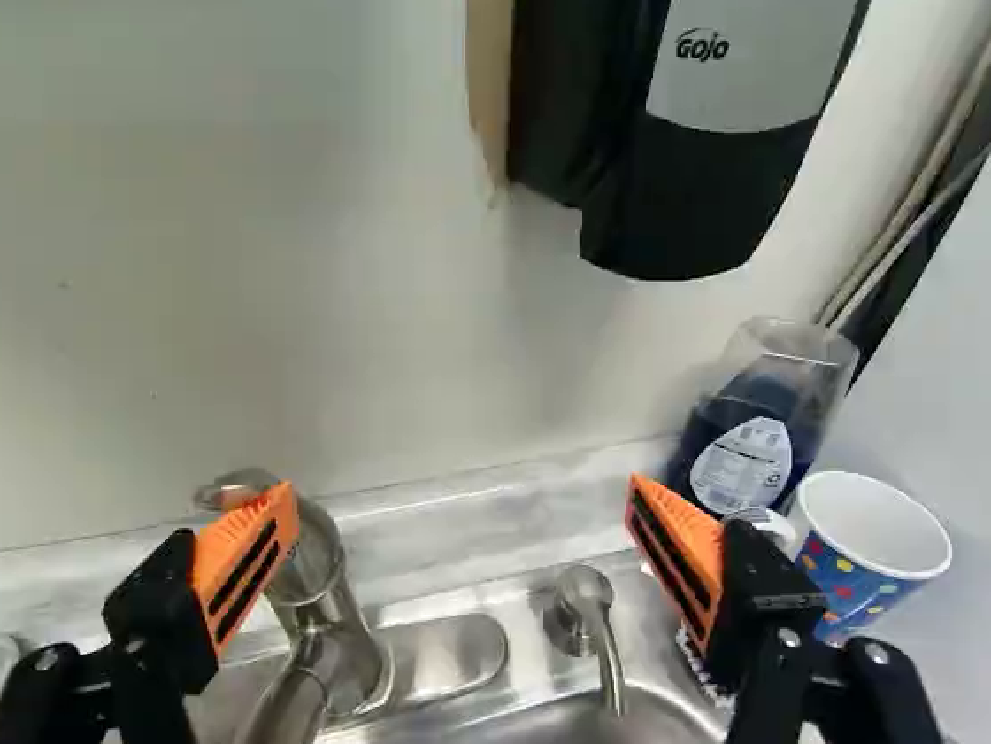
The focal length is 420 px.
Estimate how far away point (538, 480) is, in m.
0.388
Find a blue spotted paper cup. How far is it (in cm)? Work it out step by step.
Position in the image: (866, 560)
Endpoints: (850, 472), (889, 608)
Size in the image = √((889 − 850)² + (608 − 472)²) = 141 px
Actual size ≈ 9.3 cm
Distance from the camera = focal length × actual size / size in the image = 420 × 9.3 / 141 = 27.7 cm
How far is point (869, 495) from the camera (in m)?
0.300
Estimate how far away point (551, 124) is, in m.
0.192
